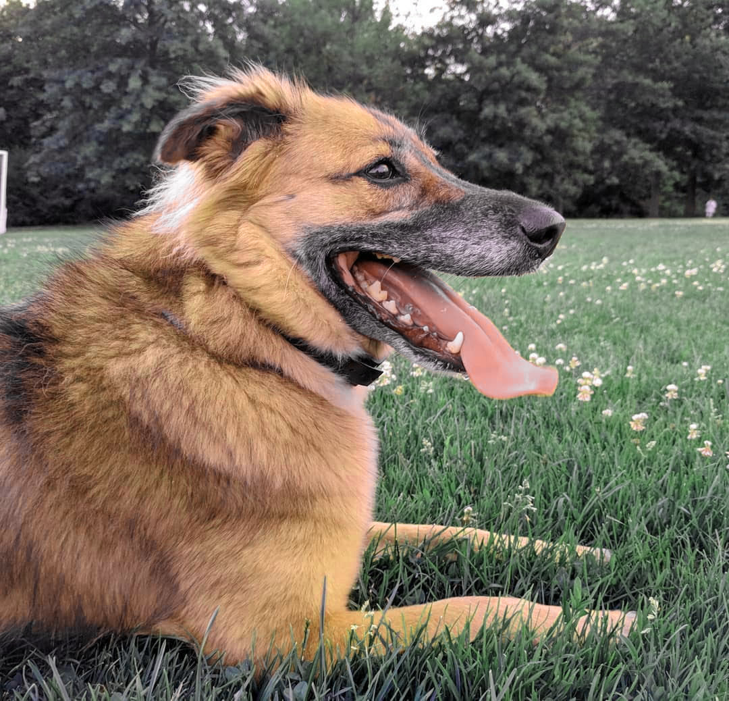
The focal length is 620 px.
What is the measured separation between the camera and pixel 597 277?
30.5 feet

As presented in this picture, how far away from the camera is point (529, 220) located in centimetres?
238

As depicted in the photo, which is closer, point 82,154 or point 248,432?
point 248,432

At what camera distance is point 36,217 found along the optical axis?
33.8 meters

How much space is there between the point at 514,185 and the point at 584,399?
124 feet

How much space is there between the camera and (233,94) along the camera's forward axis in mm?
2281

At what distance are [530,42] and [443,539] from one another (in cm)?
4257

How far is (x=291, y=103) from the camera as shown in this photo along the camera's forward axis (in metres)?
2.35

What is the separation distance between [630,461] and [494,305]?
406cm

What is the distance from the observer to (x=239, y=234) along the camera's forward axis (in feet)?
6.94

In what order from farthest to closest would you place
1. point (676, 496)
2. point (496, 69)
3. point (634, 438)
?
point (496, 69) → point (634, 438) → point (676, 496)

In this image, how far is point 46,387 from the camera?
1.87 metres

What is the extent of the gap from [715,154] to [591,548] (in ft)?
160

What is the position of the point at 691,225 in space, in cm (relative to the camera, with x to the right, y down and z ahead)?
(1373, -523, 2614)

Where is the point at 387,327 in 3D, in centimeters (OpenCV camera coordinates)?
(8, -8, 223)

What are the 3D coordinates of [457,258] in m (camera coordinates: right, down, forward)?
(0.36, -0.35, 2.38)

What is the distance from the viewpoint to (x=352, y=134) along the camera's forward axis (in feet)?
7.56

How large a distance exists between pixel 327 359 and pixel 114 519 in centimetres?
87

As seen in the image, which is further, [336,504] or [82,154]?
[82,154]

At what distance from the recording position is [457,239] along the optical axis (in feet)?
7.77

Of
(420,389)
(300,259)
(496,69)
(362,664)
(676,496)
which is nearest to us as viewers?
(362,664)

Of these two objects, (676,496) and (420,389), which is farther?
(420,389)

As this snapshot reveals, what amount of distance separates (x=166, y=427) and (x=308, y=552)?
22.1 inches
